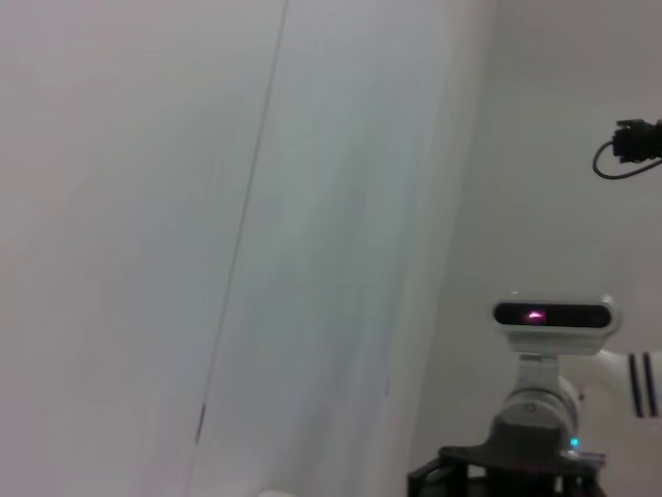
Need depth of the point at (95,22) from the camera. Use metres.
I'd estimate 0.513 metres.
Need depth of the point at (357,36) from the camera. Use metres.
I'd estimate 0.963 metres.
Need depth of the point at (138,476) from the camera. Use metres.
I'd estimate 0.644 metres.
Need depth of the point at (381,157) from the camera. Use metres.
I'd estimate 1.120 metres.
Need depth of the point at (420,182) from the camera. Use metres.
I'd estimate 1.342 metres.
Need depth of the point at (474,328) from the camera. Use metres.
I'd estimate 1.626 metres.
